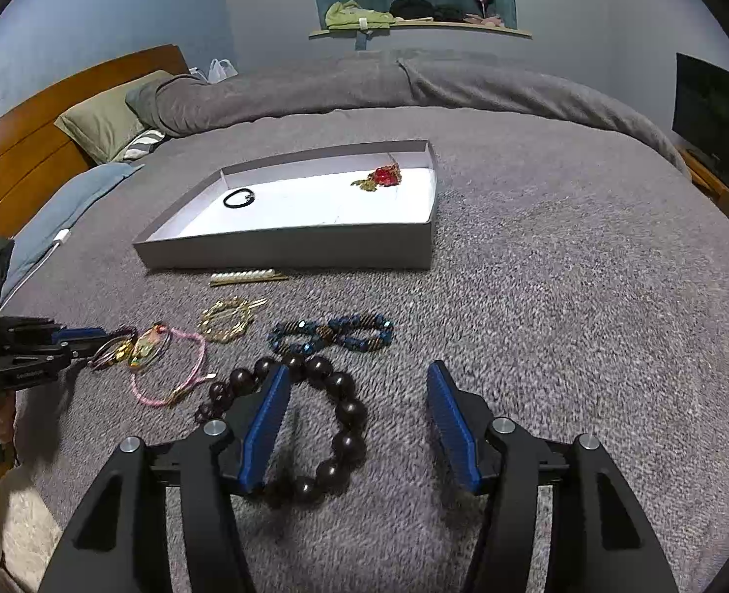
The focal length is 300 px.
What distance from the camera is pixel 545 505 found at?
0.297ft

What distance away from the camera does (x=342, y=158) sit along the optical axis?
342mm

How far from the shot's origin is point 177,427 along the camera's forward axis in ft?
0.438

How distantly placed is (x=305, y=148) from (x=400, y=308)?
1.325 feet

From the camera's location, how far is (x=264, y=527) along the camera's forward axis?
0.330 ft

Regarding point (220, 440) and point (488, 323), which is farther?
point (488, 323)

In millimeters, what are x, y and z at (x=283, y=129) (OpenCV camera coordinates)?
(-186, -386, 608)

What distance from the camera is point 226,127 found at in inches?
30.85

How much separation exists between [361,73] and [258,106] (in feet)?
1.049

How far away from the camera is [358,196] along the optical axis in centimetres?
29.9

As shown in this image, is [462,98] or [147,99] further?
[147,99]

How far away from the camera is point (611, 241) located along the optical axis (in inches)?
7.85

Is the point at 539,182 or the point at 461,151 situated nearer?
the point at 539,182

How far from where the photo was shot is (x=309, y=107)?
2.268 feet

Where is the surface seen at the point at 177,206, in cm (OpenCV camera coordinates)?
(-23.0, -11.1, 31.0)

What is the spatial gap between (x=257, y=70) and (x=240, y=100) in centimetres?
64.9

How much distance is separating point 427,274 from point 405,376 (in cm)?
8.0

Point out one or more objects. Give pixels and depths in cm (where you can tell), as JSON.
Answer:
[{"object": "wooden headboard", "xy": [26, 144]}, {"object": "pearl clip", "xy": [247, 278], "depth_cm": 22.2}, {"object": "pink cord bracelet", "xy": [173, 381]}, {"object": "blue beaded figure-eight", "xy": [331, 336], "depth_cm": 17.1}, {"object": "large dark bead bracelet", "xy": [348, 408]}]
